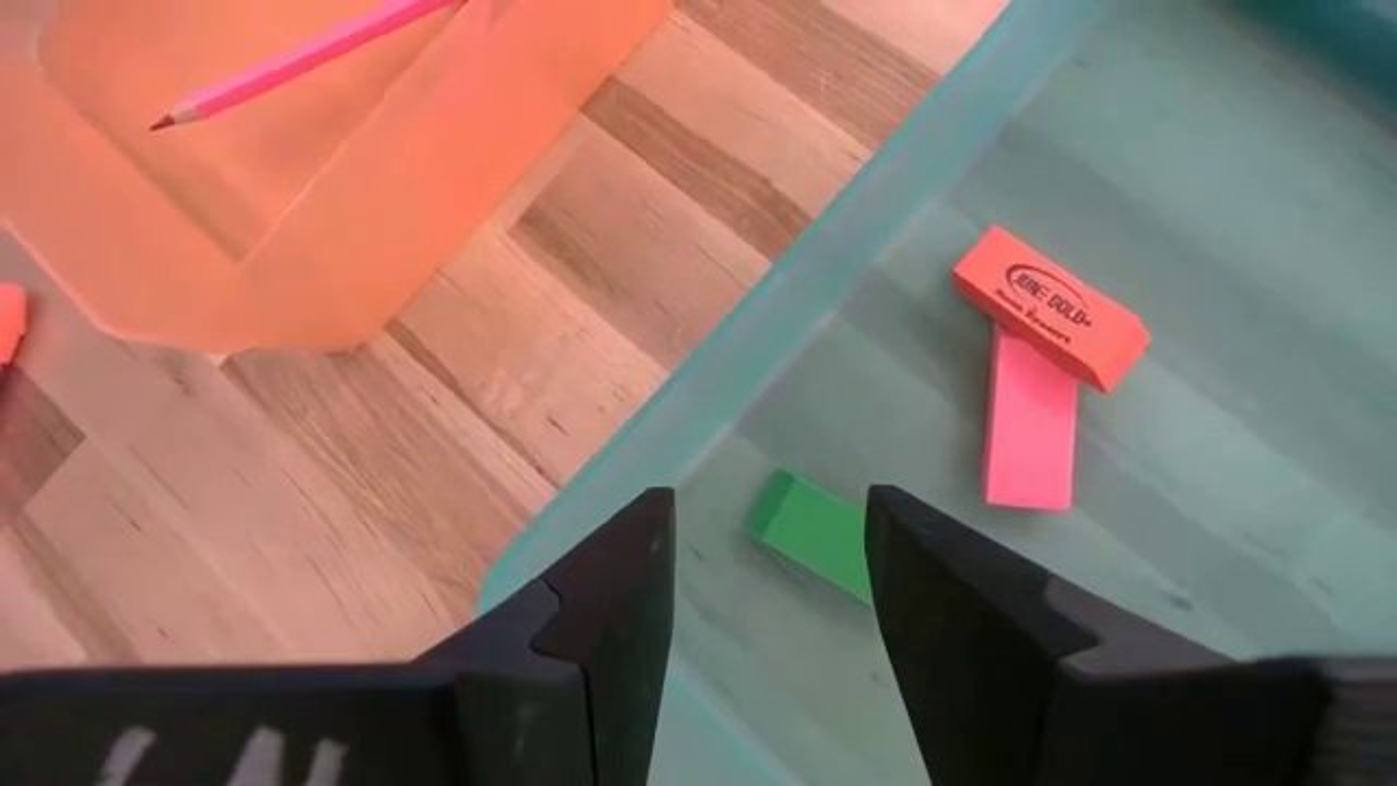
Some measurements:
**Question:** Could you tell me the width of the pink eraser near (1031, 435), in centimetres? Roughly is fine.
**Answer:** The pink eraser near (1031, 435): about 2 cm.

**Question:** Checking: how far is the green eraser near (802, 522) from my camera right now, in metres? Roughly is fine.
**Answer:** It's roughly 0.19 m from the lens.

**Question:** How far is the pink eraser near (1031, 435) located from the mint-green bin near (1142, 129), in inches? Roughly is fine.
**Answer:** Looks like 4 in.

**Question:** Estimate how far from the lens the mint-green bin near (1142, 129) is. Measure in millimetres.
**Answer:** Close to 198 mm.

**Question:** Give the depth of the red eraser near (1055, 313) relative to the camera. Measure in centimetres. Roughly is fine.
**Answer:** It's roughly 18 cm from the lens.

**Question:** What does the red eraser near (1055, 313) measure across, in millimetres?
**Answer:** Close to 21 mm.

